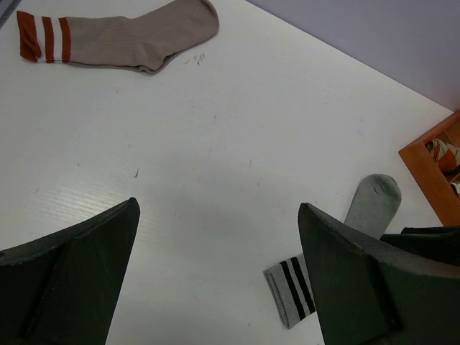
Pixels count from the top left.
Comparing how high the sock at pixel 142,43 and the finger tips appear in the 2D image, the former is higher.
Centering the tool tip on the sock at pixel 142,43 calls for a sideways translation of 12.5 cm left.
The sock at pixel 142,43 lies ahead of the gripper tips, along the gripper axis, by 32.6 cm.
